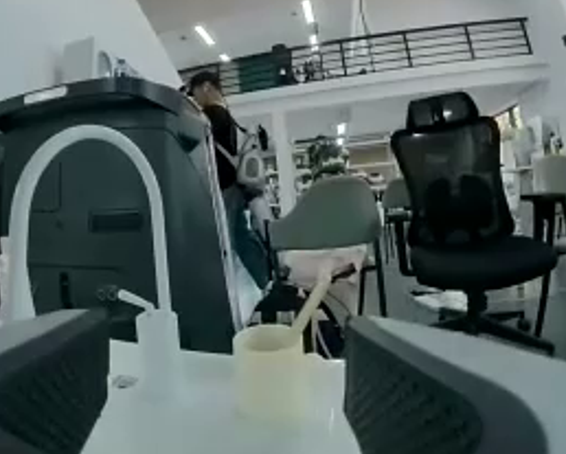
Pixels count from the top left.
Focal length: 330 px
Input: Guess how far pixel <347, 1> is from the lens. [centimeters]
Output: 512.3 centimeters.
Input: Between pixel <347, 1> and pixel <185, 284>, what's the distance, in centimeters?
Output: 621.2 centimeters.
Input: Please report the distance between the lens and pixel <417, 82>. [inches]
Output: 202.8 inches.
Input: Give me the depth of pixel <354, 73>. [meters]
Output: 5.451 meters.
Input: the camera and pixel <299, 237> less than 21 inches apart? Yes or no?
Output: No.
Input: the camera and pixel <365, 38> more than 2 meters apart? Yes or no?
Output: Yes.
